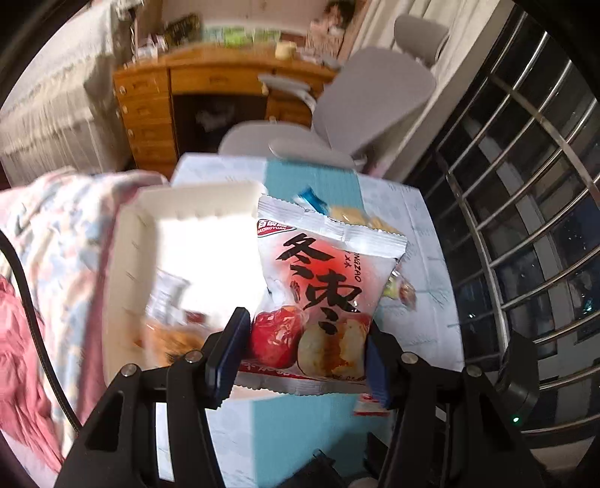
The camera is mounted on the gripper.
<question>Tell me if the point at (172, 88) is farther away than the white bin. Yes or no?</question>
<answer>yes</answer>
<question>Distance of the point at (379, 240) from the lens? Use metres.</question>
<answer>0.115 metres</answer>
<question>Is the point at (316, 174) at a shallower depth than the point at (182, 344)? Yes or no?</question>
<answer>no</answer>
